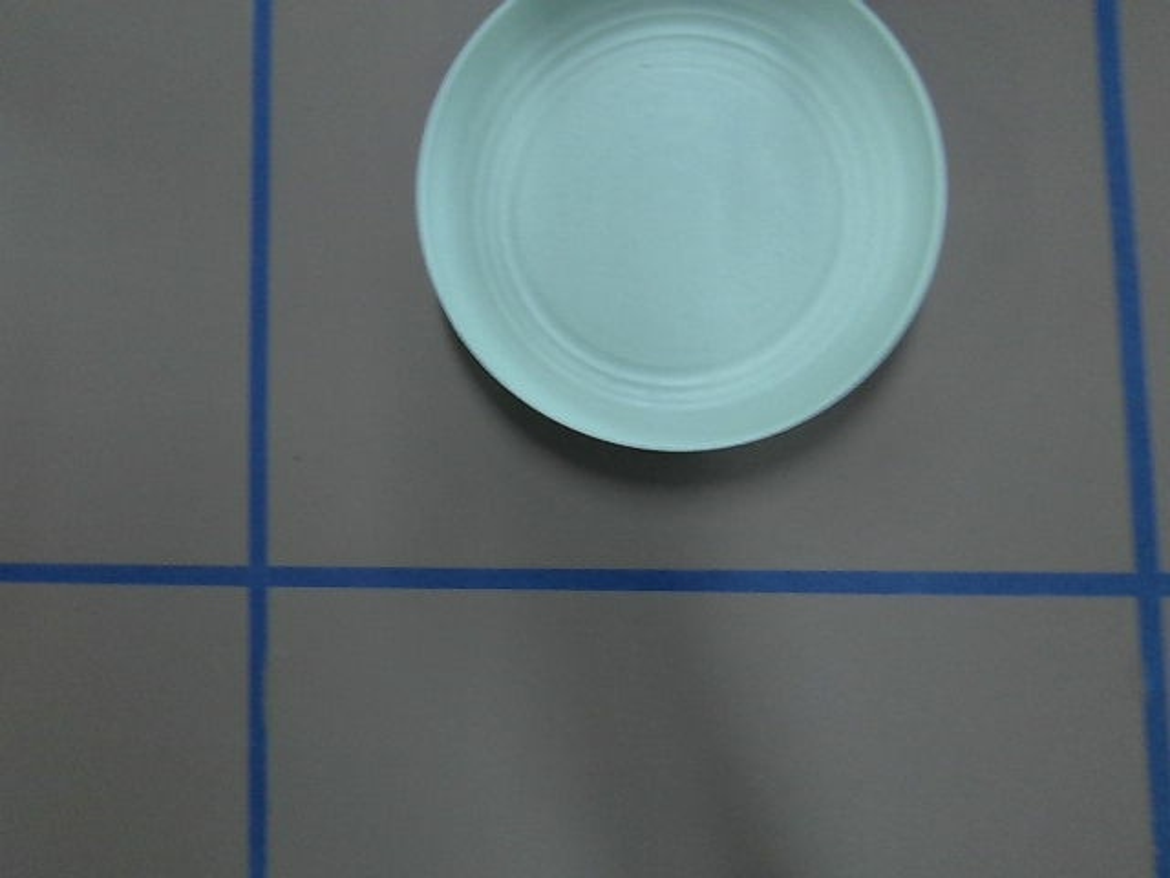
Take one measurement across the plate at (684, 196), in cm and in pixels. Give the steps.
Physical size ≈ 23.2 cm
Edge pixels: (419, 225), (944, 225)
Size in the image = 944 − 419 = 525 px
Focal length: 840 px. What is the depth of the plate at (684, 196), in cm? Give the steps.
Depth = focal length × physical size ÷ size in the image = 840 × 23.2 ÷ 525 = 37.1 cm
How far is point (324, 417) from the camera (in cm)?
41.9
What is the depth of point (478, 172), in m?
0.39
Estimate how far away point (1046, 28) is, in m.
0.38
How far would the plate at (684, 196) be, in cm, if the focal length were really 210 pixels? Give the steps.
Depth = focal length × physical size ÷ size in the image = 210 × 23.2 ÷ 525 = 9.3 cm
